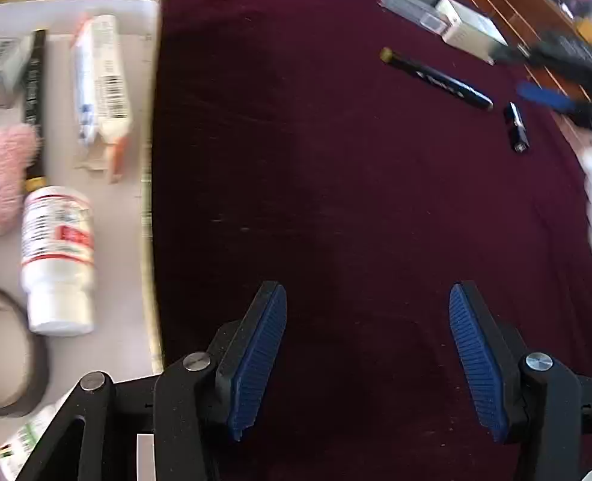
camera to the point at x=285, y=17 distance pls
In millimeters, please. 313 mm
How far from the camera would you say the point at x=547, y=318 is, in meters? 0.251 m
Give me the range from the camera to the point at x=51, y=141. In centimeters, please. 18.2 cm
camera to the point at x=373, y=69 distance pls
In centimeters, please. 32.3 cm
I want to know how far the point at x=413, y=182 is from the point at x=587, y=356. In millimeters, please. 231 mm
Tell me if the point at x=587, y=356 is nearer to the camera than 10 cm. no
